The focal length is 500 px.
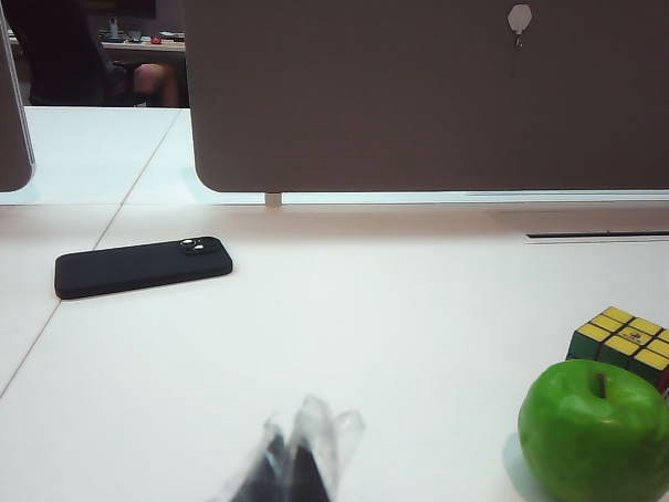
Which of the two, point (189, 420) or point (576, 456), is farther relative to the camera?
point (189, 420)

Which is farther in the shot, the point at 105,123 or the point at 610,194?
the point at 105,123

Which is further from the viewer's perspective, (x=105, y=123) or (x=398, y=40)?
(x=105, y=123)

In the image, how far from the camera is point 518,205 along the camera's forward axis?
750 mm

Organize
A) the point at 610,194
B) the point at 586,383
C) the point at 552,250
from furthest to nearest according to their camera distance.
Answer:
the point at 610,194 > the point at 552,250 > the point at 586,383

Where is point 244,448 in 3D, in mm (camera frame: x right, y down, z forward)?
(-55, 122, 310)

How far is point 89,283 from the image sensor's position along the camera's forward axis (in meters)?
0.47

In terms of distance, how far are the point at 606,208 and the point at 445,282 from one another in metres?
0.39

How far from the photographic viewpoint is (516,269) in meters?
0.56

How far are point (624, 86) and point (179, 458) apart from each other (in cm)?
72.5

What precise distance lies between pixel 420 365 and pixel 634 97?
1.845 feet

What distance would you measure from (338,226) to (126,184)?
33.9cm

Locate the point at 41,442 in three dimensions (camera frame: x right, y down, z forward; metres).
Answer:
(-0.179, 0.117, 0.307)

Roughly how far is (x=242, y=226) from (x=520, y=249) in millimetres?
342

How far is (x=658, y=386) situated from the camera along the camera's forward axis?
310 mm

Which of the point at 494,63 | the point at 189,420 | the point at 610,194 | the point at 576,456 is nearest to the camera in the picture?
the point at 576,456

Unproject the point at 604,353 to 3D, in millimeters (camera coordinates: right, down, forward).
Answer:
(177, 67, 330)

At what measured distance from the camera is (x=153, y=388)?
1.168 ft

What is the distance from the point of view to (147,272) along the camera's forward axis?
1.601 ft

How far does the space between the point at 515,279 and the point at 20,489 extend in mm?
459

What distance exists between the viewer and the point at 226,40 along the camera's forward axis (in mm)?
596

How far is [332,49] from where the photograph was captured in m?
0.62

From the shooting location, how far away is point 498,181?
0.73 metres
